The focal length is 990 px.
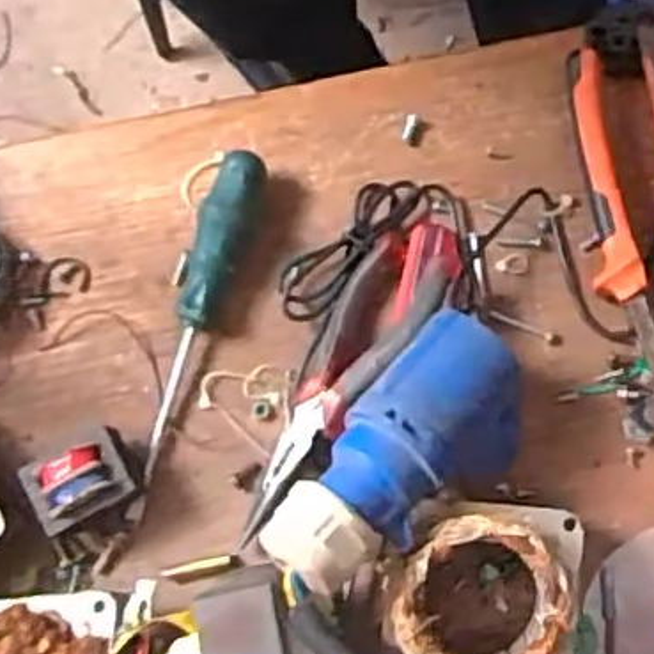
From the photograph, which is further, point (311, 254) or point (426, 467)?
point (311, 254)

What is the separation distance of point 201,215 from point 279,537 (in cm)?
17.0

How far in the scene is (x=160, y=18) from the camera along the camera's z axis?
1210 millimetres

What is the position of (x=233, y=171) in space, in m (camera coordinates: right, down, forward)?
(-0.043, -0.075, 0.484)

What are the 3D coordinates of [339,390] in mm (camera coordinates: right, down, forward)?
(7, 29, 455)

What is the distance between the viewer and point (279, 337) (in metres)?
0.488

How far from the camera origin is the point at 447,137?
0.494 meters

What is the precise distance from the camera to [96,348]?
0.494 meters

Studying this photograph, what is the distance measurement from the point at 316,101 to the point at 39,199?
146mm

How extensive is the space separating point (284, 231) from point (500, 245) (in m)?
0.108

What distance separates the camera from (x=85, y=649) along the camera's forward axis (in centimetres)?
42.3

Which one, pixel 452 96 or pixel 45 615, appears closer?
pixel 45 615

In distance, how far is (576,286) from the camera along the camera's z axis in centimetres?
46.6

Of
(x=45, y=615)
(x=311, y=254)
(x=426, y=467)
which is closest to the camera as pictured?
(x=426, y=467)

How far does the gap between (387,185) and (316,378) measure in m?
0.104

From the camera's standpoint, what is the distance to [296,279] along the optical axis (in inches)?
19.09

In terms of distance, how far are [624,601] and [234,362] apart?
21.5cm

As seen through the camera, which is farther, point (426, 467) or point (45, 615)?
point (45, 615)

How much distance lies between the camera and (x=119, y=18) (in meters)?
1.310

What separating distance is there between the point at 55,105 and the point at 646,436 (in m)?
1.039

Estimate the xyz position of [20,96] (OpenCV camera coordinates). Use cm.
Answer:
(-37.9, -29.2, 131.6)

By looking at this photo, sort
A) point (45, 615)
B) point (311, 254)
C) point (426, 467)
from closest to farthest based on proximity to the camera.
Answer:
point (426, 467) → point (45, 615) → point (311, 254)

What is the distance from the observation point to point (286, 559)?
390 millimetres
